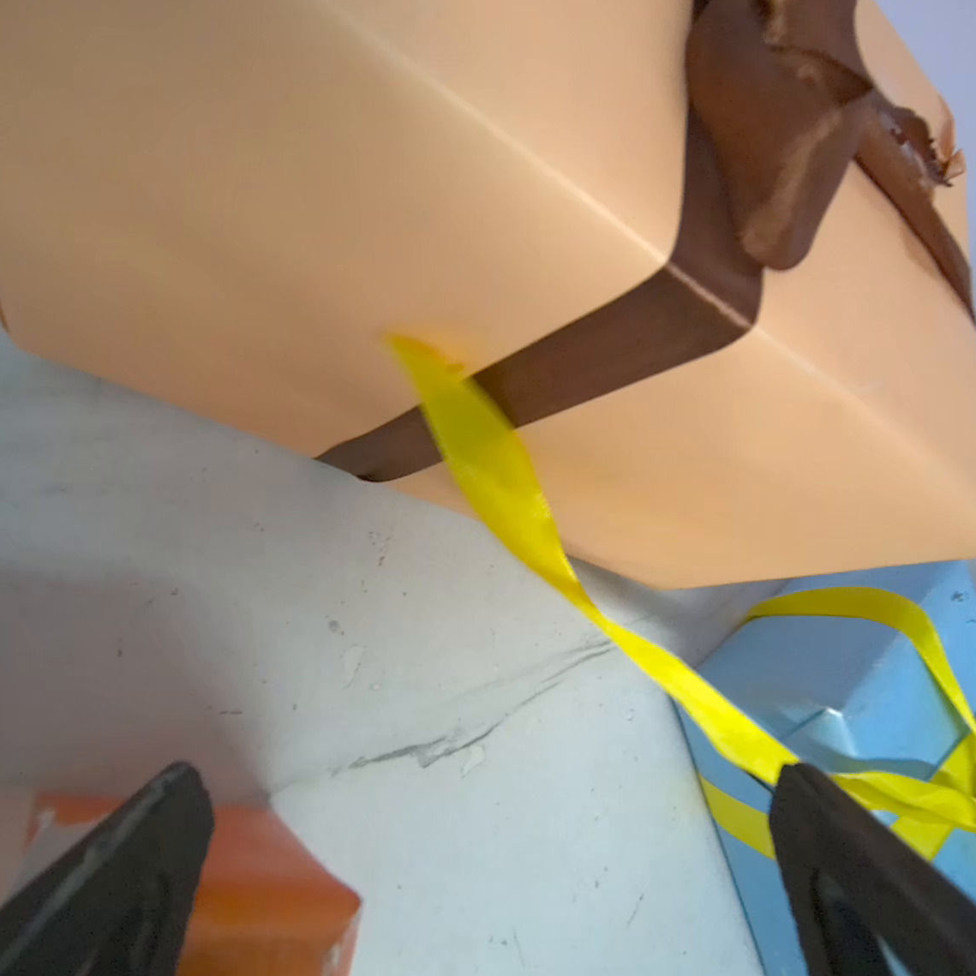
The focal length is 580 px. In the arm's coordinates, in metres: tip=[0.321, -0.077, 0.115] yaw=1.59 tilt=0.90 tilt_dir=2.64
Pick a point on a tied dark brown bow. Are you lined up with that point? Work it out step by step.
Tied dark brown bow: pixel (795, 115)
Going straight down, the gripper lands at: (324, 728)
Error right in the image ≈ 0.022 m
Error up in the image ≈ 0.097 m
Image right, in the arm's axes = (cos(yaw), sin(yaw)) = (cos(1.59), sin(1.59)) = (-0.019, 1.000)
Image up, in the arm's axes = (-sin(yaw), cos(yaw)) = (-1.000, -0.019)
Move = error right * image right + error up * image up = 0.022 * (-0.019, 1.000) + 0.097 * (-1.000, -0.019) = (-0.097, 0.020) m
New position = tip + move = (0.321, -0.077) + (-0.097, 0.020) = (0.224, -0.057) m
Distance to move = sqrt((-0.097)^2 + 0.020^2) = 0.099 m
Lined up (within 0.02 m)? 0.099 >= 0.02, so no
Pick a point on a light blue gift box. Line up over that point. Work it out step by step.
Light blue gift box: pixel (829, 679)
Going straight down, the gripper lands at: (324, 728)
Error right in the image ≈ 0.171 m
Error up in the image ≈ 0.011 m
Image right, in the arm's axes = (cos(yaw), sin(yaw)) = (cos(1.59), sin(1.59)) = (-0.019, 1.000)
Image up, in the arm's axes = (-sin(yaw), cos(yaw)) = (-1.000, -0.019)
Move = error right * image right + error up * image up = 0.171 * (-0.019, 1.000) + 0.011 * (-1.000, -0.019) = (-0.014, 0.171) m
New position = tip + move = (0.321, -0.077) + (-0.014, 0.171) = (0.307, 0.094) m
Distance to move = sqrt((-0.014)^2 + 0.171^2) = 0.172 m
Lined up to begin with (within 0.02 m)? 0.172 >= 0.02, so no
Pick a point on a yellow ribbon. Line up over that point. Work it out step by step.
Yellow ribbon: pixel (961, 800)
Going straight down, the gripper lands at: (324, 728)
Error right in the image ≈ 0.213 m
Error up in the image ≈ -0.029 m
Image right, in the arm's axes = (cos(yaw), sin(yaw)) = (cos(1.59), sin(1.59)) = (-0.019, 1.000)
Image up, in the arm's axes = (-sin(yaw), cos(yaw)) = (-1.000, -0.019)
Move = error right * image right + error up * image up = 0.213 * (-0.019, 1.000) + (-0.029) * (-1.000, -0.019) = (0.025, 0.214) m
New position = tip + move = (0.321, -0.077) + (0.025, 0.214) = (0.346, 0.137) m
Distance to move = sqrt(0.025^2 + 0.214^2) = 0.215 m
Lined up to begin with (within 0.02 m)? 0.215 >= 0.02, so no
